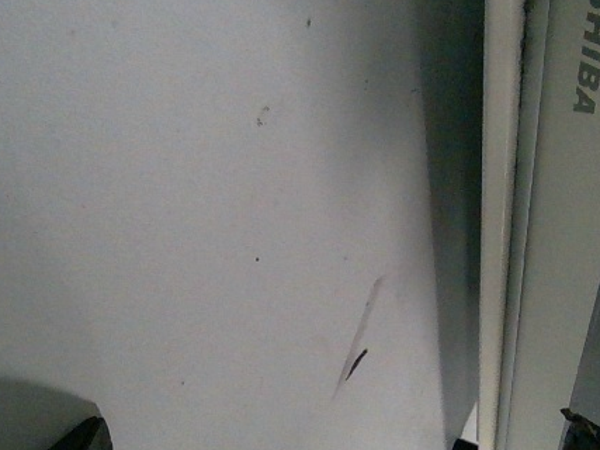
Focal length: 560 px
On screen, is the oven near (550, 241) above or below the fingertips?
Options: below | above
above
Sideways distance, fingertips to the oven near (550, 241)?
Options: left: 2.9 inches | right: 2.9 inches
right: 2.9 inches
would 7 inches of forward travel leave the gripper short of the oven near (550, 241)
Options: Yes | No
No
